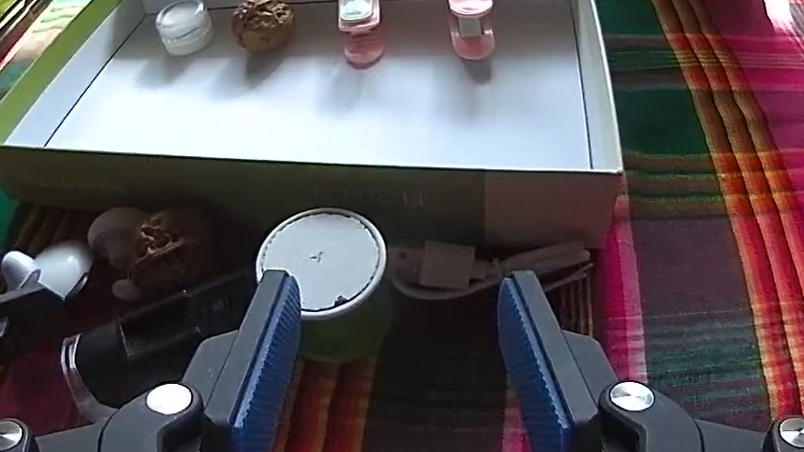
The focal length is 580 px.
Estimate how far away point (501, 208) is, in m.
0.159
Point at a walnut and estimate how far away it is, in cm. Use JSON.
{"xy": [264, 19], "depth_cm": 25.2}
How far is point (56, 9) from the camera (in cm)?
34.9
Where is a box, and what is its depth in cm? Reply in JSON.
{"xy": [426, 143], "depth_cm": 21.2}
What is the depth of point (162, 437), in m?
0.069
